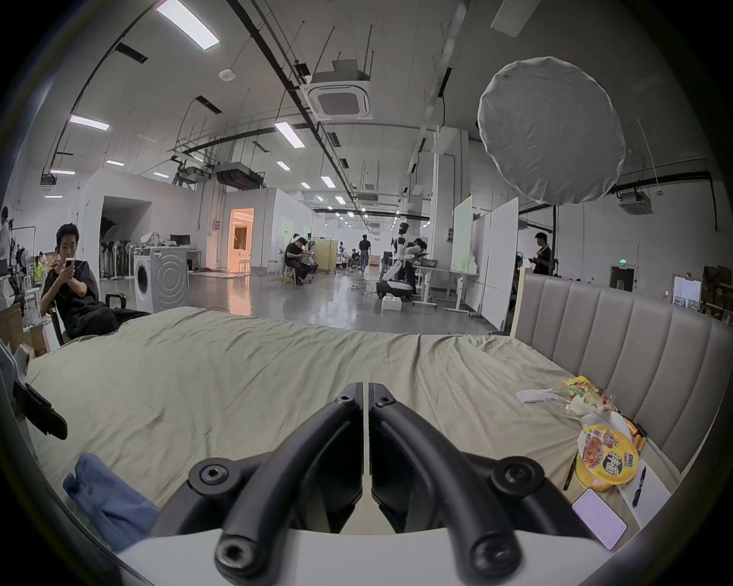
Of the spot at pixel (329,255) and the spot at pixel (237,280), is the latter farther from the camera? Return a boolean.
false
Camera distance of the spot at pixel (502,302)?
245cm
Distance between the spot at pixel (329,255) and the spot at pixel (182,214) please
556cm
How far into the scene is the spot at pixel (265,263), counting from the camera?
671cm
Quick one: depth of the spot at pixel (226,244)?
648cm
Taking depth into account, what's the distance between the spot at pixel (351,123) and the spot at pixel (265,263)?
526cm
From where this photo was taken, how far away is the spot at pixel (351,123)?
521cm
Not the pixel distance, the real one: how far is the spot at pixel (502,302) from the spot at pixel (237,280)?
590cm
